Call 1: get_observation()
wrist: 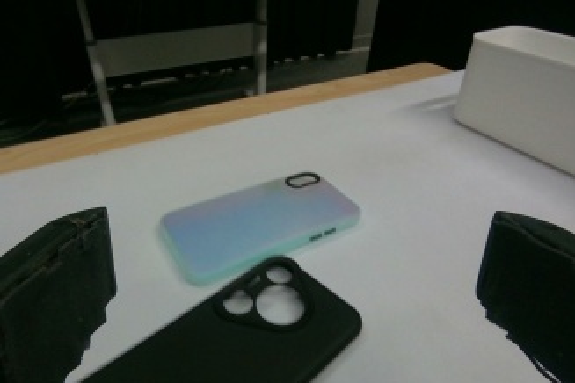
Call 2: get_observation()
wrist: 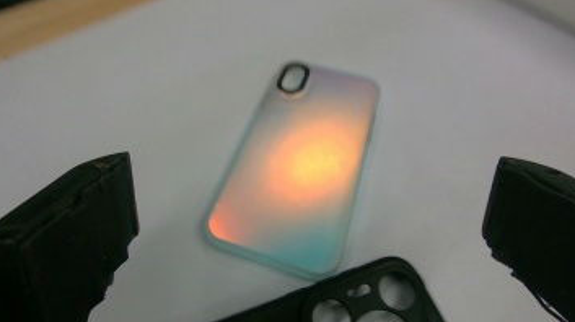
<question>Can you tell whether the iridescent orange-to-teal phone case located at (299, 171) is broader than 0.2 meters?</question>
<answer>nope</answer>
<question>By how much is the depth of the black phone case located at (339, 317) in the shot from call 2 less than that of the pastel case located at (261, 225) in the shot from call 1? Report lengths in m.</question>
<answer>0.12 meters</answer>
